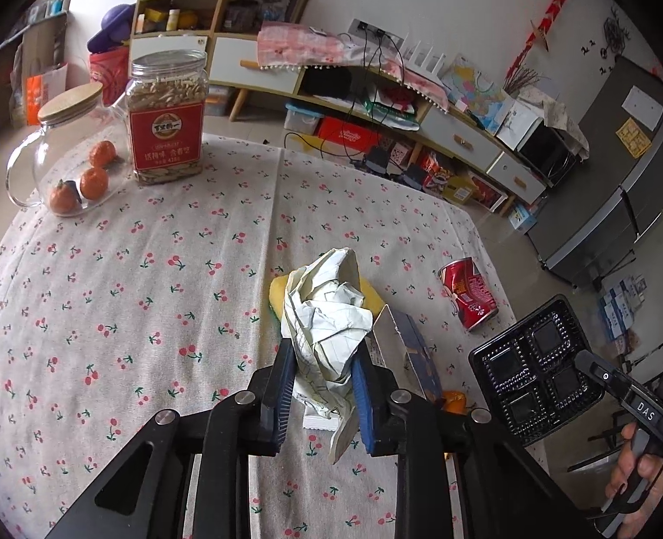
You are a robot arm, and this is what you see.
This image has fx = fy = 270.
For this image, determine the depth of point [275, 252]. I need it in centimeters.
Point [275, 252] appears at a camera distance of 25.8 cm.
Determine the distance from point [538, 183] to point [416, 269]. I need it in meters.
From point [538, 183] to point [416, 269] it is 1.581 m.
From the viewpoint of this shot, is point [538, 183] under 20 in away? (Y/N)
N
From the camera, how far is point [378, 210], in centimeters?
Along the camera's viewing axis, point [378, 210] is 37.0 cm out.
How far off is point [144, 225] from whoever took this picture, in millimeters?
The distance from the camera to point [144, 225] is 218 mm.
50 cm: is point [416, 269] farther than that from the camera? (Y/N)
N
